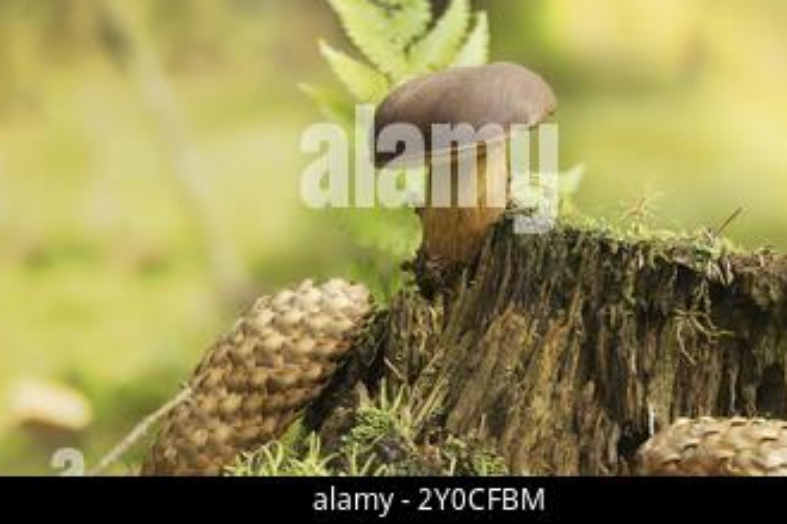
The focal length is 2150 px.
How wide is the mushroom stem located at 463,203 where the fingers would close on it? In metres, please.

0.030 m.

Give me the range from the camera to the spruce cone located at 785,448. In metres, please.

0.772 m.

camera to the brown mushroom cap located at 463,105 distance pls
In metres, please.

0.805 m.

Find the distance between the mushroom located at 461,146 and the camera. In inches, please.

32.0 in.

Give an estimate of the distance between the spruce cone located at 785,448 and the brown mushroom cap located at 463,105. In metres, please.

0.173 m.

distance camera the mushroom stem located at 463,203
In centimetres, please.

84.3 cm.

